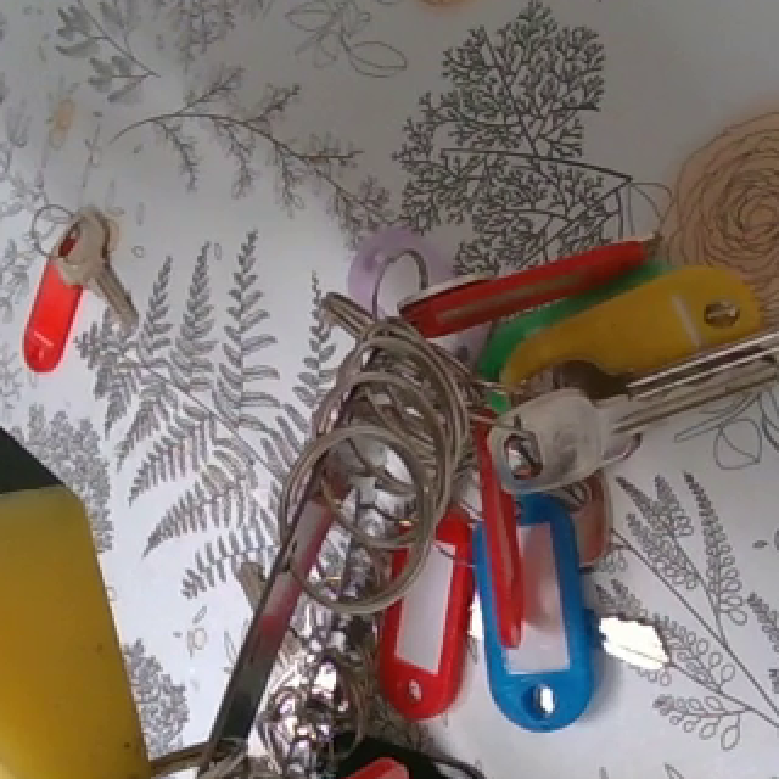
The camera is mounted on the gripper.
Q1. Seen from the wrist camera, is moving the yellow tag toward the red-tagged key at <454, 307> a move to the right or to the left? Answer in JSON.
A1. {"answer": "left"}

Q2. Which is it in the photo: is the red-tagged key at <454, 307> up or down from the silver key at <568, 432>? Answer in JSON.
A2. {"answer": "up"}

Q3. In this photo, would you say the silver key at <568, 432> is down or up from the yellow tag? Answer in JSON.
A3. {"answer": "down"}

